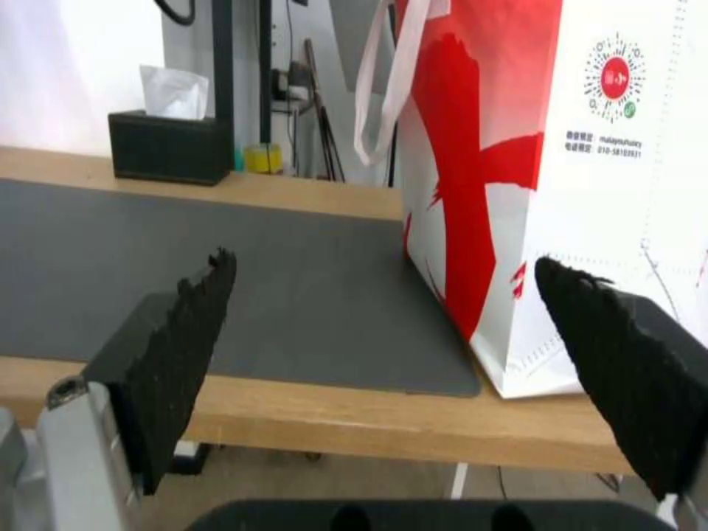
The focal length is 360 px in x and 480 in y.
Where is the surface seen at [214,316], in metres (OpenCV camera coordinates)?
(-0.042, 0.011, 0.109)

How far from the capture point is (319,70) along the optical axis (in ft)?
8.873

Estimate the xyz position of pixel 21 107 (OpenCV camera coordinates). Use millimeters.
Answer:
(-774, -281, 823)

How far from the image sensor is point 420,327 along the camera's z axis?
373mm

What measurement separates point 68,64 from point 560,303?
105.5 cm

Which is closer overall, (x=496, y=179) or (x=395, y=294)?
(x=496, y=179)

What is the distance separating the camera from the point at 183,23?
85.6cm

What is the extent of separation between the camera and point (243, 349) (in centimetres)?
32.0

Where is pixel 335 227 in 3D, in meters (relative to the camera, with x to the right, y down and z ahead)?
(-0.029, -0.050, 0.597)

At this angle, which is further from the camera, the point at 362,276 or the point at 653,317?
the point at 362,276

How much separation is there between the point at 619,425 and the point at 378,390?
218 mm

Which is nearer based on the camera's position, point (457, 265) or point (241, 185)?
point (457, 265)

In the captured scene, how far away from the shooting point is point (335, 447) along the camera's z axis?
10.57 inches

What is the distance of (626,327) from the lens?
3.29 inches

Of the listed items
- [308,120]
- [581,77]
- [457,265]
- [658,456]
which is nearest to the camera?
[658,456]

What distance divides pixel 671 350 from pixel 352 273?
392 millimetres

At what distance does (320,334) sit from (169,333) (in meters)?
0.268

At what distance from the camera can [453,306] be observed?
13.12 inches

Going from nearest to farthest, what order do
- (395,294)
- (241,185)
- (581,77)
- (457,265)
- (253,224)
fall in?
(581,77), (457,265), (395,294), (253,224), (241,185)

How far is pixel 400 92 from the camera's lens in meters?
0.300

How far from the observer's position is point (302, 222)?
1.972ft

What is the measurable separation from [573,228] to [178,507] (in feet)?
3.963

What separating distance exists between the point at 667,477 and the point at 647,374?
0.64 inches
